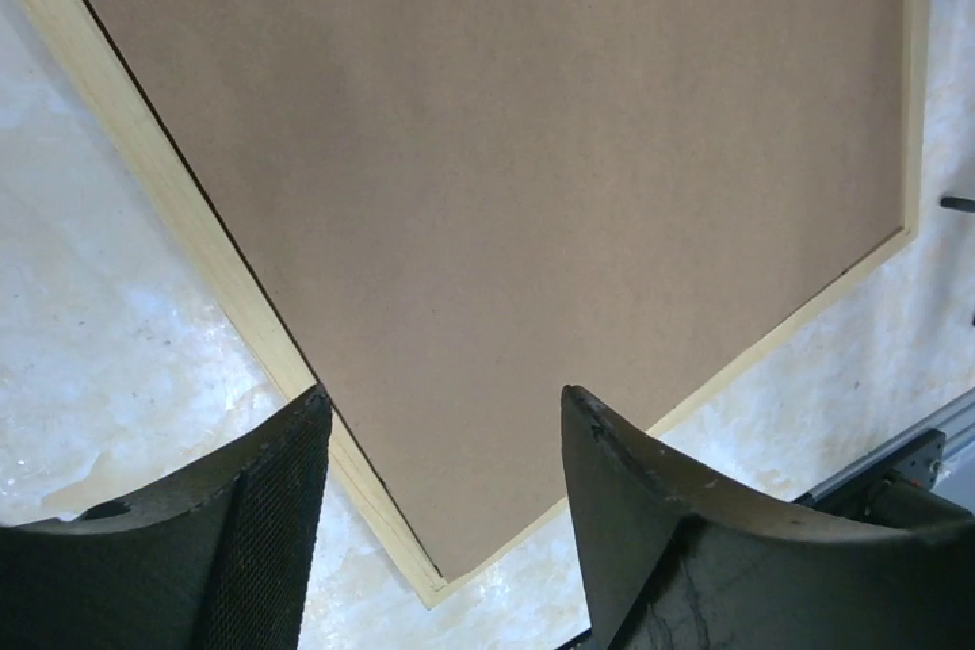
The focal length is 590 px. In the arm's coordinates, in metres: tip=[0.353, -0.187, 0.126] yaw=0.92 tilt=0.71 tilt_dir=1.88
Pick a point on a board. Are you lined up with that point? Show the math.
Board: at (515, 176)
Spot straight below the gripper: (330, 300)
Offset right in the picture ≈ 0.086 m
Offset up in the picture ≈ 0.049 m
Picture right, in the arm's axes = (cos(yaw), sin(yaw)) = (cos(0.92), sin(0.92)) = (0.606, 0.796)
Picture up, in the arm's axes = (-sin(yaw), cos(yaw)) = (-0.796, 0.606)
Move = offset right · picture right + offset up · picture up = 0.086 · (0.606, 0.796) + 0.049 · (-0.796, 0.606) = (0.013, 0.098) m
Target = tip + move = (0.353, -0.187) + (0.013, 0.098) = (0.366, -0.089) m
Length of the move = √(0.013² + 0.098²) = 0.099 m
Lined up (within 0.02 m)? 0.099 ≥ 0.02, so no
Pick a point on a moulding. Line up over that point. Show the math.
Moulding: at (202, 230)
Spot straight below the gripper: (330, 300)
Offset right in the picture ≈ -0.047 m
Offset up in the picture ≈ 0.032 m
Picture right, in the arm's axes = (cos(yaw), sin(yaw)) = (cos(0.92), sin(0.92)) = (0.606, 0.796)
Picture up, in the arm's axes = (-sin(yaw), cos(yaw)) = (-0.796, 0.606)
Move = offset right · picture right + offset up · picture up = -0.047 · (0.606, 0.796) + 0.032 · (-0.796, 0.606) = (-0.054, -0.018) m
Target = tip + move = (0.353, -0.187) + (-0.054, -0.018) = (0.299, -0.205) m
Length of the move = √((-0.054)² + (-0.018)²) = 0.057 m
Already lined up (within 0.02 m)? 0.057 ≥ 0.02, so no
